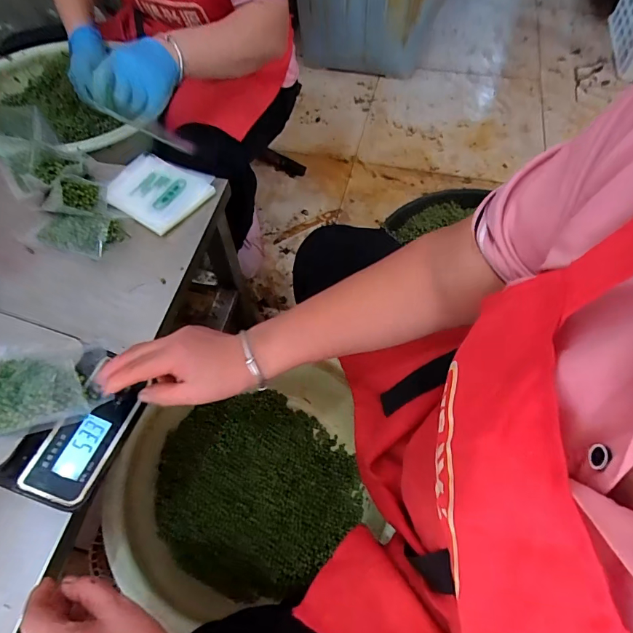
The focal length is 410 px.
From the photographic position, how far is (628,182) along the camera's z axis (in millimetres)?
187

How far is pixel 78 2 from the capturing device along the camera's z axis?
0.822 m

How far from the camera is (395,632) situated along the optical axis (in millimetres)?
335

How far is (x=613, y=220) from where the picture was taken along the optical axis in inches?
7.75

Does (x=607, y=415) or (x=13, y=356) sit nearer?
(x=607, y=415)

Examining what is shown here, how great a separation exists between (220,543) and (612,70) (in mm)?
2143

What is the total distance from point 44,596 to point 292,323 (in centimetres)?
28.7

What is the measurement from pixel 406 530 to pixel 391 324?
0.671ft

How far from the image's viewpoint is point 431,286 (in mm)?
370

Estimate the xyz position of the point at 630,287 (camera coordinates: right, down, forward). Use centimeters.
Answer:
(13.7, -1.3, 17.8)

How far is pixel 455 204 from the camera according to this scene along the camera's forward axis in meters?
1.007

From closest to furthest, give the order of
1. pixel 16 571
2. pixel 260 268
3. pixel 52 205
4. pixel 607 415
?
1. pixel 607 415
2. pixel 16 571
3. pixel 52 205
4. pixel 260 268

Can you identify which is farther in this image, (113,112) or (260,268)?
(260,268)

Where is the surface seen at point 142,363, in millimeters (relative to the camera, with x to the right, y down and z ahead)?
(-151, 41, 357)

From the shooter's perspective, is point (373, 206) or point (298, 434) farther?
point (373, 206)

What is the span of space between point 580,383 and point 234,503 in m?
0.530

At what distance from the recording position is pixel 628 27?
5.463 ft

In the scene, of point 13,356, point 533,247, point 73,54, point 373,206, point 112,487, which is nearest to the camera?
point 533,247

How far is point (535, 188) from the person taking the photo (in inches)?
10.30

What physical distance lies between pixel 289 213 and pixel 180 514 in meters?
0.900

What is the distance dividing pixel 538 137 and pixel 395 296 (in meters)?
1.471

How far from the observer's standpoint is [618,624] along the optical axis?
6.17 inches

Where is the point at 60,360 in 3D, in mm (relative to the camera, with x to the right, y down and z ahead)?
(-253, 44, 405)
